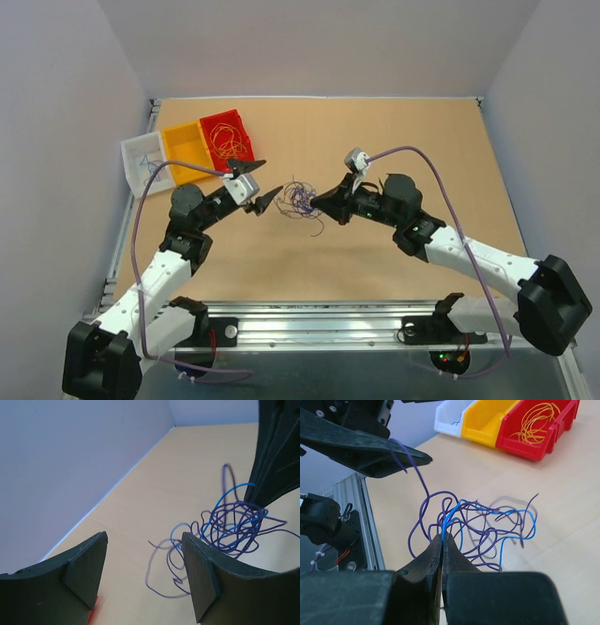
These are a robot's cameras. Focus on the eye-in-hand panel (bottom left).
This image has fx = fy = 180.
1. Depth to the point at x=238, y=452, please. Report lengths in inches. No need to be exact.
23 in.
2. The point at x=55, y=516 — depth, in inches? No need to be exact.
23 in.
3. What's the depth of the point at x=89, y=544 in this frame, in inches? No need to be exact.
4 in.
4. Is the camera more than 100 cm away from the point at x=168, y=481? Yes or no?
No.
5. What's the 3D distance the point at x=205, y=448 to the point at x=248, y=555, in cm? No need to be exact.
45 cm.
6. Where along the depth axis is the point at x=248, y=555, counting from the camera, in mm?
360 mm.
